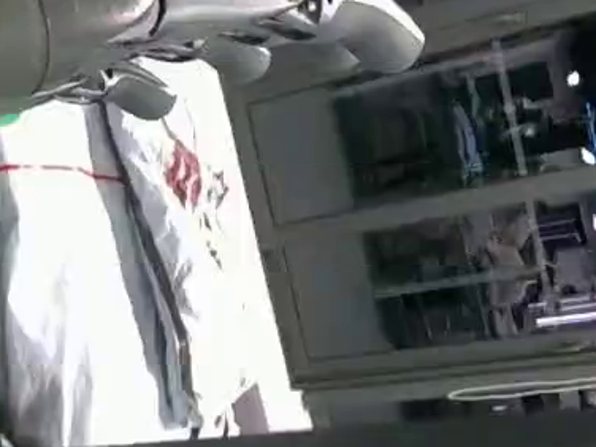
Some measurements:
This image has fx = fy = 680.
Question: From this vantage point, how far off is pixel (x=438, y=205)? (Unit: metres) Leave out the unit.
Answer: 2.216

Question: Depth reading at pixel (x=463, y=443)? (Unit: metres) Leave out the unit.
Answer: 0.258

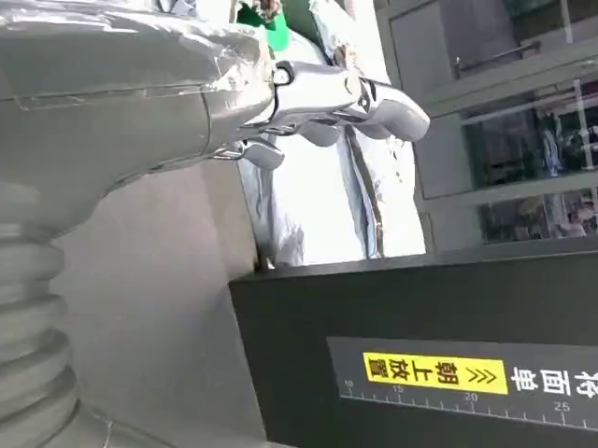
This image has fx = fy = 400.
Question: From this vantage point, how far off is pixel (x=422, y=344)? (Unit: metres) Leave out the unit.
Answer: 0.242

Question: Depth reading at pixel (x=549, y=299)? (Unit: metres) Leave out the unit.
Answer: 0.194

